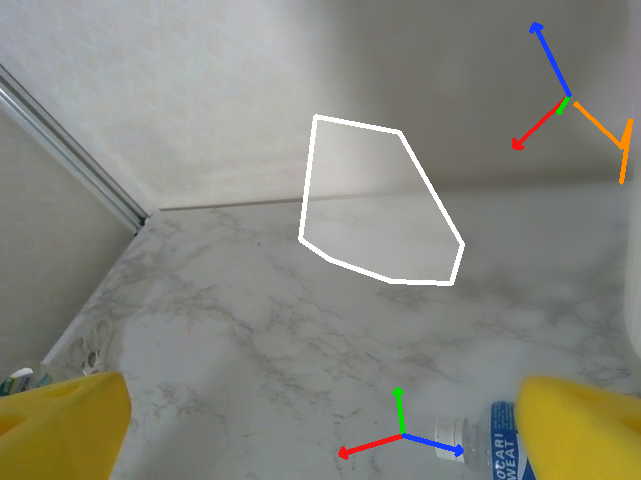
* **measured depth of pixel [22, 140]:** 0.697 m.
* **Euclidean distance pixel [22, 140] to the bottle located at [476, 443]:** 0.834 m.
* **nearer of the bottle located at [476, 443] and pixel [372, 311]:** The bottle located at [476, 443].
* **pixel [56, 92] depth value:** 0.645 m.
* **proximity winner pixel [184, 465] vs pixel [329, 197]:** Pixel [184, 465].
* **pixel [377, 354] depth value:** 0.420 m.
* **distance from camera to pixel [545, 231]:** 0.436 m.
